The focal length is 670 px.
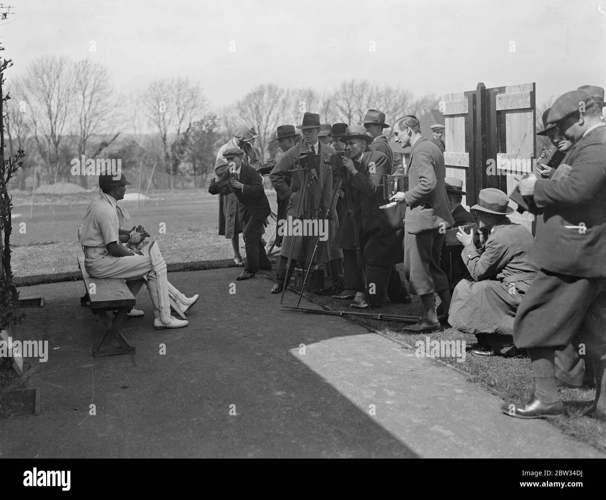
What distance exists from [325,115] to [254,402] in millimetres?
47764

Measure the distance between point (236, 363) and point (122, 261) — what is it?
1755 mm

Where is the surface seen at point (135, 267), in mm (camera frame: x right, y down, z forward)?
(-1700, 175, 6766)

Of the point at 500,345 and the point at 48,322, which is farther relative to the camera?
the point at 48,322

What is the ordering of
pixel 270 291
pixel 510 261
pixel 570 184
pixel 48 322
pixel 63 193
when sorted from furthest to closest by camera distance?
pixel 63 193
pixel 270 291
pixel 48 322
pixel 510 261
pixel 570 184

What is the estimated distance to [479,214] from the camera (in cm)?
592

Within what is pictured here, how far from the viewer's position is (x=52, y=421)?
4.63 m

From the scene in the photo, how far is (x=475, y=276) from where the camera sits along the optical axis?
19.1ft

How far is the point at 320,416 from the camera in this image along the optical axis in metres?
4.55

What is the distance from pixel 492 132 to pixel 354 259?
225 centimetres

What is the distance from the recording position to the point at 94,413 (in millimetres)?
4750

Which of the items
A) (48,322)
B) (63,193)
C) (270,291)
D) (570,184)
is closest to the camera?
(570,184)

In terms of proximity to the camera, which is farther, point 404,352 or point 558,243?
point 404,352

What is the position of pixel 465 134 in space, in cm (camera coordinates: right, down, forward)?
(209, -149, 857)

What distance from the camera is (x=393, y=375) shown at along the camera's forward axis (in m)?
5.42

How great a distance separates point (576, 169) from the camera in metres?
4.03

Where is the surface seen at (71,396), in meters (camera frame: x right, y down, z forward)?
(-1.78, 1.12, 5.12)

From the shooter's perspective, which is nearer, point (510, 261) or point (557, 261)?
point (557, 261)

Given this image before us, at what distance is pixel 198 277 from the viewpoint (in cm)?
997

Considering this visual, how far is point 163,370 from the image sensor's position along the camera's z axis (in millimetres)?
5695

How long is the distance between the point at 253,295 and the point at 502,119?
3.75 metres

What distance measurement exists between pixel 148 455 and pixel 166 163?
45.6 meters
